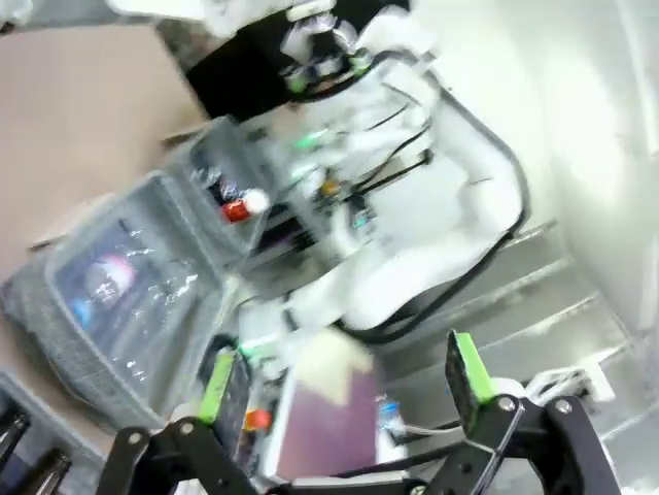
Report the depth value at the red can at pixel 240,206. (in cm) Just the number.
67.2
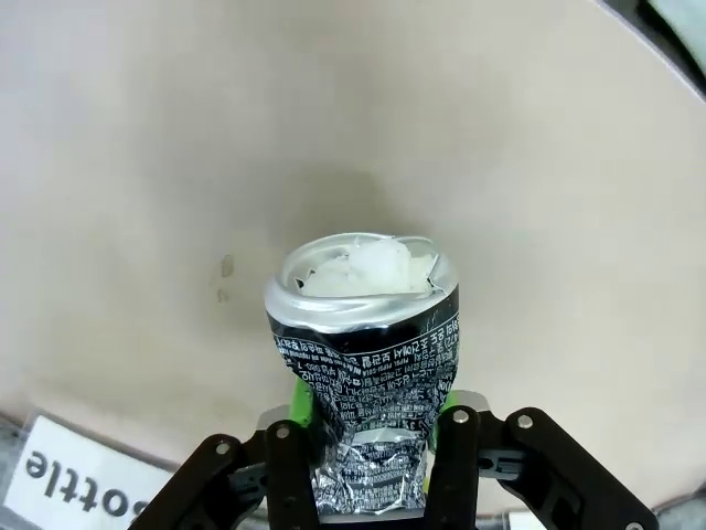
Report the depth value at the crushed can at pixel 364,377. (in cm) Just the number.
10.9
